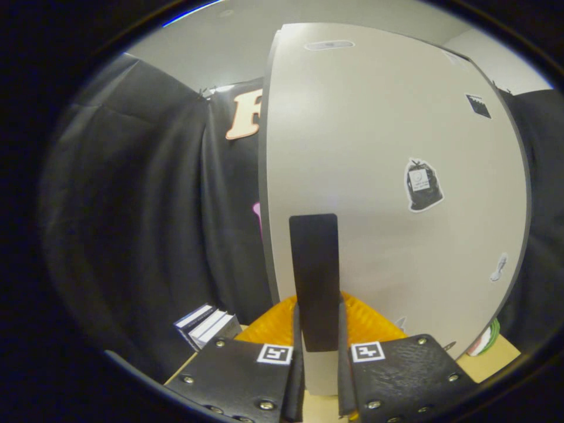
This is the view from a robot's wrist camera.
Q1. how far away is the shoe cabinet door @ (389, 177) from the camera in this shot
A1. 0.15 m

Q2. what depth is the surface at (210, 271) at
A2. 0.87 m

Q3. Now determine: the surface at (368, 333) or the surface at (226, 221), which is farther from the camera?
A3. the surface at (226, 221)

